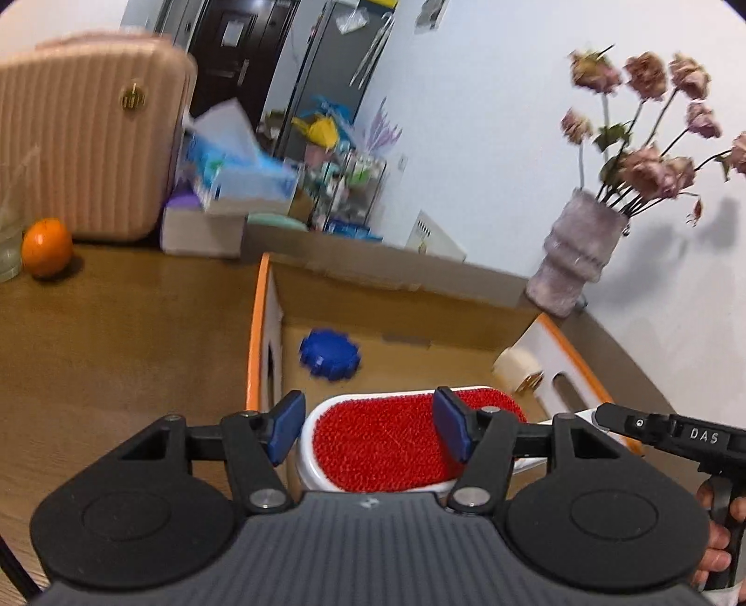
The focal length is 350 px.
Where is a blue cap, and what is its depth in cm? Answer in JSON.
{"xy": [330, 354], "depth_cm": 28.7}
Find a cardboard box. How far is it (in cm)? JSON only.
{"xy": [418, 337], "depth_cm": 37.0}
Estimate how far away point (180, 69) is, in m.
0.249
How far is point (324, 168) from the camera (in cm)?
218.8
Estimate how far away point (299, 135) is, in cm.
253.7
